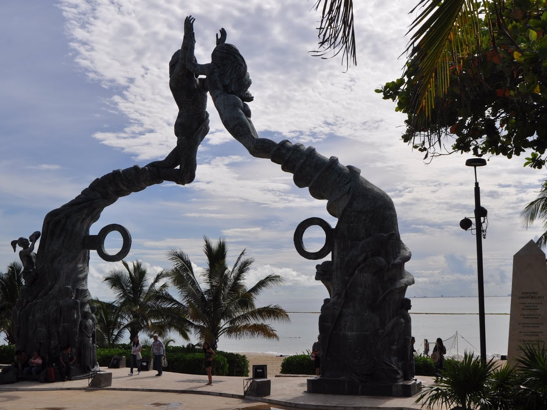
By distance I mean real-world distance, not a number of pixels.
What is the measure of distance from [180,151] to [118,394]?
20.9 ft

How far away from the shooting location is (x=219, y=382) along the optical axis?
50.0 ft

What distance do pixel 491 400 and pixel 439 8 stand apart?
4556mm

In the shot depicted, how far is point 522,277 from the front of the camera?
11046mm

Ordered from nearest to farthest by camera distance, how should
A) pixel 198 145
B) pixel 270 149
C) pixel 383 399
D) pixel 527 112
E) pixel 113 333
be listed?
1. pixel 527 112
2. pixel 383 399
3. pixel 270 149
4. pixel 198 145
5. pixel 113 333

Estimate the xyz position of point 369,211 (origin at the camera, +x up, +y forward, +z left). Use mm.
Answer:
(-143, 13110, -2082)

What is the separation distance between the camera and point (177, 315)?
73.4 feet

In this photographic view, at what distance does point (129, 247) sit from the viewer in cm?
1687

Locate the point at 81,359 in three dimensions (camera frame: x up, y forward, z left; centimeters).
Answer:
(-408, 1618, 509)

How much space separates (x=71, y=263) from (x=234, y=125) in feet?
20.5

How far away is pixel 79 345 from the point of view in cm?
1615

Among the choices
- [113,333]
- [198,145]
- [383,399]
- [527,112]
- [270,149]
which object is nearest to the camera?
[527,112]

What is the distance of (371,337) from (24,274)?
9694 millimetres

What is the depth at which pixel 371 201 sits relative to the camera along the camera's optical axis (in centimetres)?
1319

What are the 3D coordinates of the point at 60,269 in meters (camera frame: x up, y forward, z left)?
(-1.73, 16.47, 5.73)

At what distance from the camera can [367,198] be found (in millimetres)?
13223

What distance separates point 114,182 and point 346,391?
340 inches

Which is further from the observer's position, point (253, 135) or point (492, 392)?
point (253, 135)

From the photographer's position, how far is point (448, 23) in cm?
384

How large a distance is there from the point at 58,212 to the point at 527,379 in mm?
13650

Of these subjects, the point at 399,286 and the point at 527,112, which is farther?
the point at 399,286

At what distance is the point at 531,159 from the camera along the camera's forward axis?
772 cm

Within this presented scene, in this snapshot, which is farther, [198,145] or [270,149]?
[198,145]
